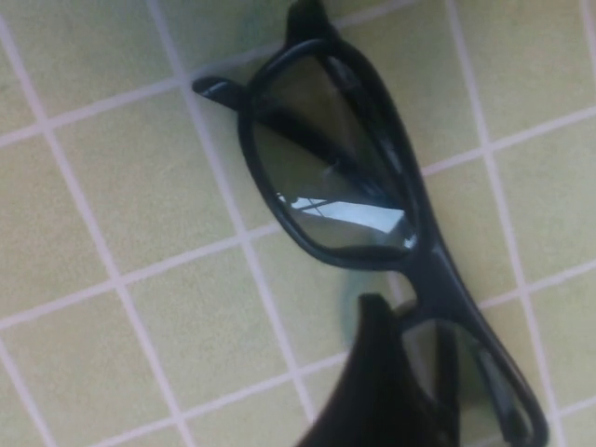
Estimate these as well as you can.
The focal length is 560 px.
### How far is point column 252, row 122 from where the picture was taken? Tell me briefly.
Looks like 17.1 cm.

### Say the depth of point column 341, row 344. Tell me briefly.
Around 19.5 cm.

### distance camera point column 52, row 320
Tell me briefly.
Roughly 18.2 cm.

### What distance separates point column 587, row 63 from the camera? Tell me briefly.
18.5 cm, roughly.

### Work out how far point column 261, row 18 is from the camera's viewpoint. Tell me briefly.
17.1 cm from the camera.

### If you measured straight from point column 252, row 122 to point column 341, row 344 with a ruler, what would you get? Tell me briefly.
roughly 8.1 cm

